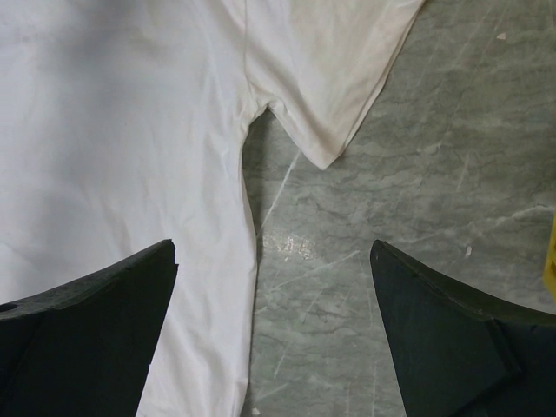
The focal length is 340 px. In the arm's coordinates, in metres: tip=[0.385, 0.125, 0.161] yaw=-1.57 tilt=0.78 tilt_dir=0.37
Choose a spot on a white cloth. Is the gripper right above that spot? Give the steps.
White cloth: at (132, 97)
Spot straight below the gripper: (339, 203)
Gap right in the picture ≈ -0.202 m
Gap up in the picture ≈ 0.094 m
Picture right, in the arm's axes = (cos(yaw), sin(yaw)) = (cos(-1.57), sin(-1.57)) = (0.001, -1.000)
Picture up, in the arm's axes = (-sin(yaw), cos(yaw)) = (1.000, 0.001)
Move = gap right · picture right + gap up · picture up = -0.202 · (0.001, -1.000) + 0.094 · (1.000, 0.001) = (0.094, 0.202) m
Target = tip + move = (0.385, 0.125) + (0.094, 0.202) = (0.479, 0.327) m
Length of the move = √(0.094² + 0.202²) = 0.223 m
Lined up (within 0.02 m)? 0.223 ≥ 0.02, so no
